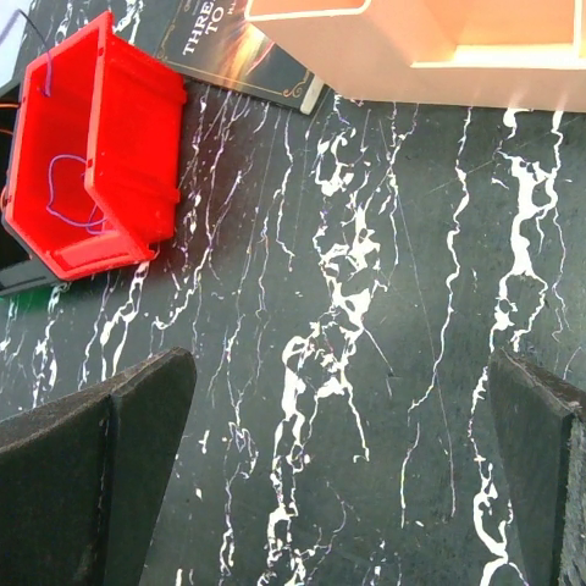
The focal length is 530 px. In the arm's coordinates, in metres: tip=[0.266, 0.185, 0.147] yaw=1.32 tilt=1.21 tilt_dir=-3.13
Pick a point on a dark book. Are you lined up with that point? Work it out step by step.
Dark book: pixel (214, 48)
Spot straight below the gripper: (504, 391)
Error right in the picture ≈ -0.210 m
Error up in the picture ≈ 0.285 m
Picture right, in the arm's axes = (cos(yaw), sin(yaw)) = (cos(1.32), sin(1.32)) = (0.248, 0.969)
Picture up, in the arm's axes = (-sin(yaw), cos(yaw)) = (-0.969, 0.248)
Move = error right * picture right + error up * picture up = -0.210 * (0.248, 0.969) + 0.285 * (-0.969, 0.248) = (-0.328, -0.133) m
Target = tip + move = (0.266, 0.185) + (-0.328, -0.133) = (-0.062, 0.052) m
Distance to move = sqrt((-0.328)^2 + (-0.133)^2) = 0.354 m
Lined up (within 0.02 m)? 0.354 >= 0.02, so no
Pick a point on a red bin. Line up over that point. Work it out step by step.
Red bin: pixel (60, 194)
Spot straight below the gripper: (504, 391)
Error right in the picture ≈ -0.352 m
Error up in the picture ≈ 0.181 m
Picture right, in the arm's axes = (cos(yaw), sin(yaw)) = (cos(1.32), sin(1.32)) = (0.248, 0.969)
Picture up, in the arm's axes = (-sin(yaw), cos(yaw)) = (-0.969, 0.248)
Move = error right * picture right + error up * picture up = -0.352 * (0.248, 0.969) + 0.181 * (-0.969, 0.248) = (-0.263, -0.296) m
Target = tip + move = (0.266, 0.185) + (-0.263, -0.296) = (0.003, -0.111) m
Distance to move = sqrt((-0.263)^2 + (-0.296)^2) = 0.396 m
Already lined up (within 0.02 m)? 0.396 >= 0.02, so no
